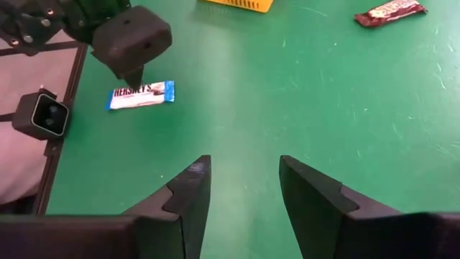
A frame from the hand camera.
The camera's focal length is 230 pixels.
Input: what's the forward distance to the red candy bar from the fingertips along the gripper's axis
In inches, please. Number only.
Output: 10.3
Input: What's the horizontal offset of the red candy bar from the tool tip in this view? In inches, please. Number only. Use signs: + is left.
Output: -8.2
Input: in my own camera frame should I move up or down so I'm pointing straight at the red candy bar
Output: up
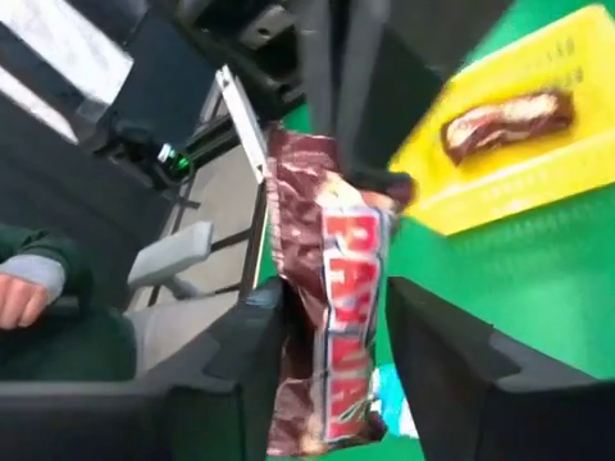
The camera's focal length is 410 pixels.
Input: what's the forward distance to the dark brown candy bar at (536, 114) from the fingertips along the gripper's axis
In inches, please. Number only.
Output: 7.8
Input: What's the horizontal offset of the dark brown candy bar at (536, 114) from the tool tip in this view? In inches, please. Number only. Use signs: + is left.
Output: -5.8
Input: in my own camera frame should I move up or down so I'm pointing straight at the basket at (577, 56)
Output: up
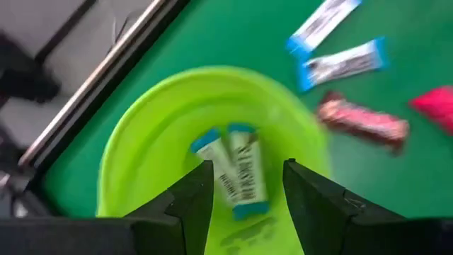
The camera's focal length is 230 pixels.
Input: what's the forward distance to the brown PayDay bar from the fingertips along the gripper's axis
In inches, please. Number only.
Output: 4.4
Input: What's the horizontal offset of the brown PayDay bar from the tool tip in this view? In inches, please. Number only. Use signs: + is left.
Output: -5.0
